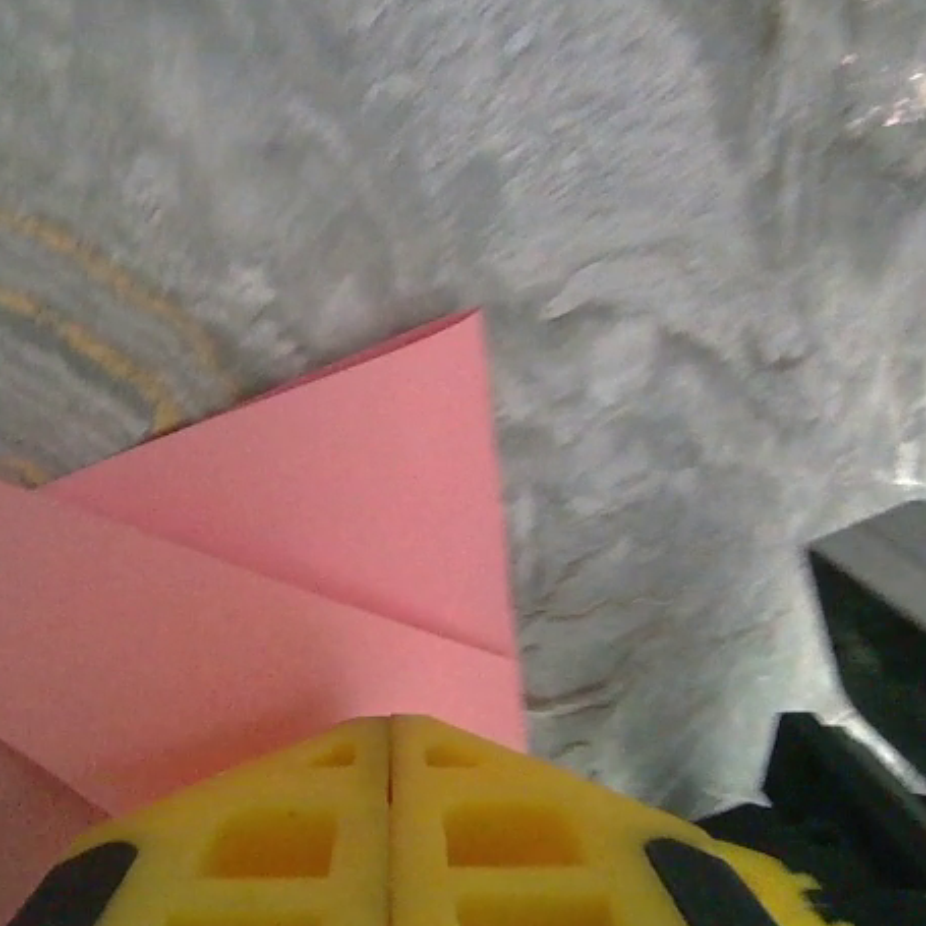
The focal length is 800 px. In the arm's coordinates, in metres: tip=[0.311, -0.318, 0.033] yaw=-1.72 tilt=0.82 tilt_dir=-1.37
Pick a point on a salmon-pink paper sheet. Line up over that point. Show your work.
Salmon-pink paper sheet: pixel (13, 664)
Going straight down, the gripper lands at: (297, 712)
Gap right in the image ~ -0.038 m
Gap up in the image ~ 0.023 m
Image right, in the arm's axes = (cos(yaw), sin(yaw)) = (cos(-1.72), sin(-1.72)) = (-0.149, -0.989)
Image up, in the arm's axes = (-sin(yaw), cos(yaw)) = (0.989, -0.149)
Move = gap right * image right + gap up * image up = -0.038 * (-0.149, -0.989) + 0.023 * (0.989, -0.149) = (0.028, 0.034) m
Goal = tip + move = (0.311, -0.318) + (0.028, 0.034) = (0.339, -0.284) m
Distance to move = sqrt(0.028**2 + 0.034**2) = 0.044 m
Lined up before moving (within 0.02 m)? 0.044 >= 0.02, so no
